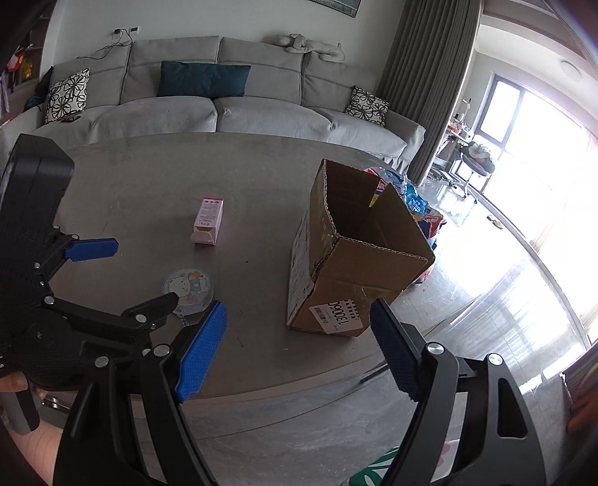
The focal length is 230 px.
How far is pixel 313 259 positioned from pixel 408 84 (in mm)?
2579

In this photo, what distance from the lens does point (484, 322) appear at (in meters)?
0.861

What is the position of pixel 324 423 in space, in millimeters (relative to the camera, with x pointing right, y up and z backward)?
(68, -464, -464)

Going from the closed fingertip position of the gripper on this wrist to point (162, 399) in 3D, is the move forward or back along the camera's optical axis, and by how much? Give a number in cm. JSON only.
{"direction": "back", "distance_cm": 8.2}

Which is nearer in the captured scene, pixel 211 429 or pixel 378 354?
pixel 378 354

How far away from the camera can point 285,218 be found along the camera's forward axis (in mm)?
359

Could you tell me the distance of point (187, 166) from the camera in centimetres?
41.8

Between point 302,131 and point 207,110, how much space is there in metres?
0.600

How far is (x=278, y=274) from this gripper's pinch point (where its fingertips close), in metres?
0.142

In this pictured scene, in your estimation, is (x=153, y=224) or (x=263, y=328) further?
(x=153, y=224)

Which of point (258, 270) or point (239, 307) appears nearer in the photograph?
point (239, 307)

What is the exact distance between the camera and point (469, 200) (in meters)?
2.475

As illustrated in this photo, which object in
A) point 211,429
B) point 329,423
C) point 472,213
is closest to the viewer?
point 211,429

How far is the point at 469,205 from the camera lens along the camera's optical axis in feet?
7.528

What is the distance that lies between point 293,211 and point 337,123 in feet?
4.261

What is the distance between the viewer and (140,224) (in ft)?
0.888

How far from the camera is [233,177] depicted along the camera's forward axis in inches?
16.58

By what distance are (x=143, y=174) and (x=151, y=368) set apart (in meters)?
0.442

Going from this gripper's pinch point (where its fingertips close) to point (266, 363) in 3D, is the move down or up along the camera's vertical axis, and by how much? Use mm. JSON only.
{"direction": "down", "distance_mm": 71}

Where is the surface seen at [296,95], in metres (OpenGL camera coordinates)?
(-0.011, 1.261, -1.628)

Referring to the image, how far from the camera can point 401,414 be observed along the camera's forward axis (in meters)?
0.500

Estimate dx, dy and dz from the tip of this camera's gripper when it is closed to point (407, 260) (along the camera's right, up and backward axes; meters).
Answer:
(0.074, 0.027, -0.016)

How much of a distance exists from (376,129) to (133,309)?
1.869 meters

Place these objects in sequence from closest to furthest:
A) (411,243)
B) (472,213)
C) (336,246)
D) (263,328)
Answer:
(336,246)
(411,243)
(263,328)
(472,213)

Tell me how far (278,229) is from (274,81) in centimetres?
174.3

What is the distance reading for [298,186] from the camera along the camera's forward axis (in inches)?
17.69

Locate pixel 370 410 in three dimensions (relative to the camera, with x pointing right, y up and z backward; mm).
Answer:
(206, -471, -505)
